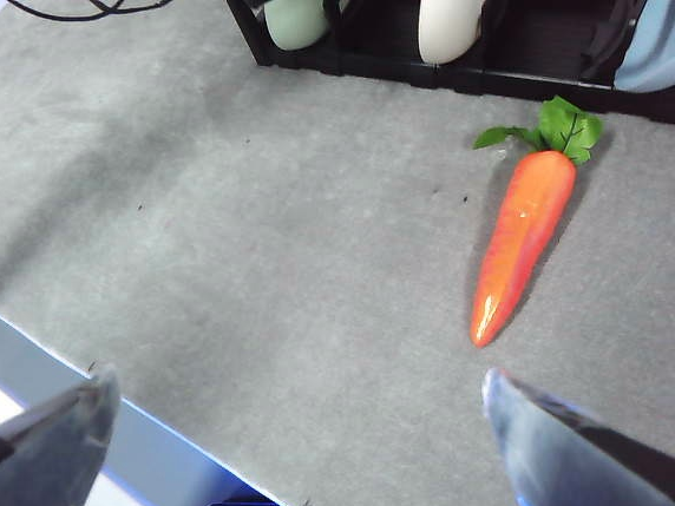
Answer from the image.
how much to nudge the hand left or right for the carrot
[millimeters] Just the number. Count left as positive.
-154

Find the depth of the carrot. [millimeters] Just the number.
352

